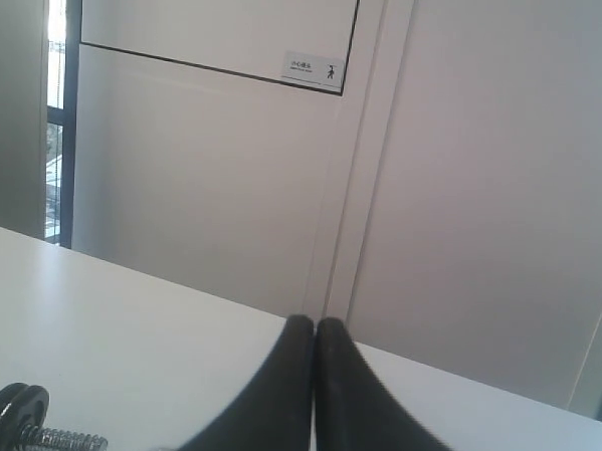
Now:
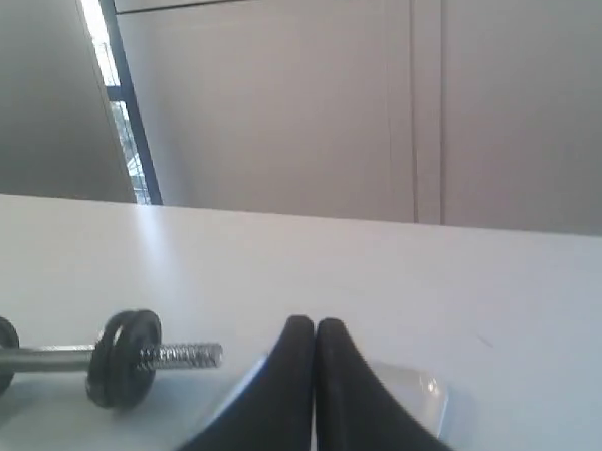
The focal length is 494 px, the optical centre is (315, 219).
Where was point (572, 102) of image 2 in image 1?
[478, 247]
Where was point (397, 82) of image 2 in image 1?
[335, 187]
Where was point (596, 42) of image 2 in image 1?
[506, 203]
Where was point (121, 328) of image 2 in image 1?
[10, 404]
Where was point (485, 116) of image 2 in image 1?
[405, 238]
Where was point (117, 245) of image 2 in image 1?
[15, 286]
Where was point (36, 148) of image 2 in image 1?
out of view
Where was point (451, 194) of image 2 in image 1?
[361, 299]
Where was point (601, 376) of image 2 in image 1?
out of view
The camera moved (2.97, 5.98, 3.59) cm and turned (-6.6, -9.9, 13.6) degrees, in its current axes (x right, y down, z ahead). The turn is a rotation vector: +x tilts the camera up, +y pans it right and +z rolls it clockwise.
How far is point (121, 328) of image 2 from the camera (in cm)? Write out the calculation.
In image 1: (10, 404)
Lens distortion: small
Without the rotation = (10, 404) rotated by (6.6, 9.9, -13.6) degrees = (164, 379)
Shift in y = 379 - 328 = 51 px
Pixels from centre = 379 - 219 = 160 px
Depth = (focal length * move down - pixels from centre * move ahead) / shift = (494 * 5.98 - 160 * 3.59) / 51 = (2954.12 - 574.4) / 51 = 2379.72 / 51 = 46.7 cm
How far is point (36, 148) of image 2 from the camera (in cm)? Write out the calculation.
In image 1: out of view, so can't triangulate
Depth ~ 157.7 cm
